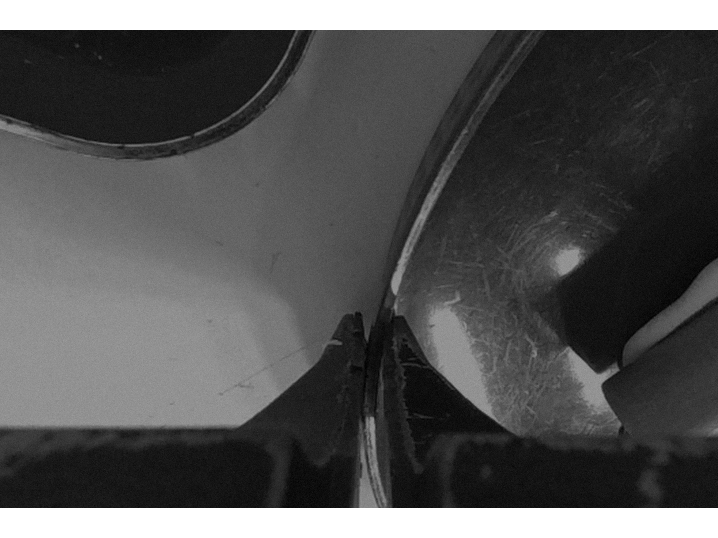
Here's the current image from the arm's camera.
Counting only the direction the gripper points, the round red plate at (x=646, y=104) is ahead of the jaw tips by 0.032 metres.
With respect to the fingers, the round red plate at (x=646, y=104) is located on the right.
